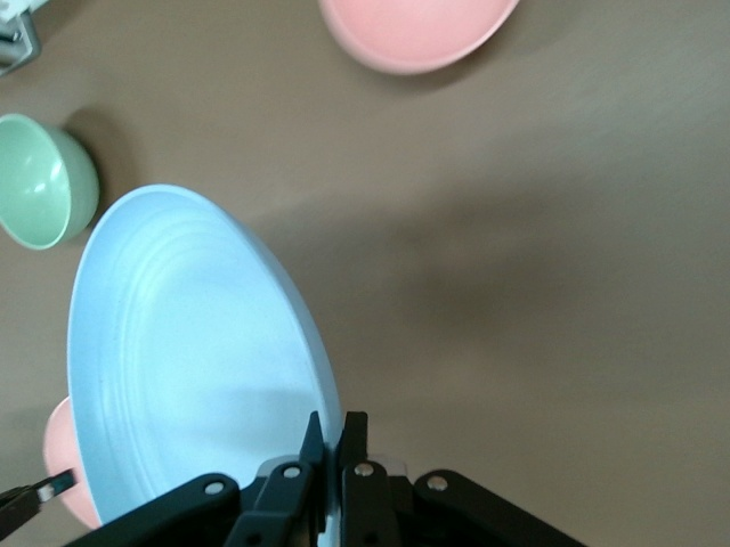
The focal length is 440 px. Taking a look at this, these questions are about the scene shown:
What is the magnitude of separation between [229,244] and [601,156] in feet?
0.821

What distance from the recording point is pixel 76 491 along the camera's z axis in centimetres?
55.5

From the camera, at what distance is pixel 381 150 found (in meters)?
0.353

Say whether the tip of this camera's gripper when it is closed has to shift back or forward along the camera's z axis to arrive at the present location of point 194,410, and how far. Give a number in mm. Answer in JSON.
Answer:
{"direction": "forward", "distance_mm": 56}

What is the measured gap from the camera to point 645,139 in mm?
283

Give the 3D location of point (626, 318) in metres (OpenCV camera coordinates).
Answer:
(0.183, 0.031, 0.310)

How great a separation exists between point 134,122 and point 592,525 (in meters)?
0.559

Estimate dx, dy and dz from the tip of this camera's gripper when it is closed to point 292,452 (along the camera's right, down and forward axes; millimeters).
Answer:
(-21, 16, 23)

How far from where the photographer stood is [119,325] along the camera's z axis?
233mm

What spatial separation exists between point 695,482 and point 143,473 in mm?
368

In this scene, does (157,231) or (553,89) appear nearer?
(157,231)

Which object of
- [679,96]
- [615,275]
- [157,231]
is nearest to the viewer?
[157,231]

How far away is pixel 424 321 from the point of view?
14.65 inches

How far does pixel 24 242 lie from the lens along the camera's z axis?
476 millimetres

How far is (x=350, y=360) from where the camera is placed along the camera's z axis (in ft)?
1.338

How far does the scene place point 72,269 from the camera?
527 millimetres

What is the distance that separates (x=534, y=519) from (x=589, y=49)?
293mm

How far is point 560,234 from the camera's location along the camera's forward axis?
0.315 m

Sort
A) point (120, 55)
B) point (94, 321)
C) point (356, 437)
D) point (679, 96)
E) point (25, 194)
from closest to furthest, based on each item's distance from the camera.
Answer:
point (356, 437) < point (94, 321) < point (679, 96) < point (120, 55) < point (25, 194)

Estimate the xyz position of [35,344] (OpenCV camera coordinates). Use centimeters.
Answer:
(-45.0, 9.4, 59.2)

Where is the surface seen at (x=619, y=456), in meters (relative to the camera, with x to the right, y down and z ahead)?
(0.191, 0.138, 0.332)

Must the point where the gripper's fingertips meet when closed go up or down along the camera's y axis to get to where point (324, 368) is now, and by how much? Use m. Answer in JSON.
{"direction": "up", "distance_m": 0.029}

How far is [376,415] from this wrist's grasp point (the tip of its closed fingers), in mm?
257

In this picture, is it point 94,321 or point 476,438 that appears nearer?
point 94,321

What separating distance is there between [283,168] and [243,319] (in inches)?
9.00

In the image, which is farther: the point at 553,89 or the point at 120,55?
the point at 120,55

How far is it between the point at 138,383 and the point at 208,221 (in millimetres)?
111
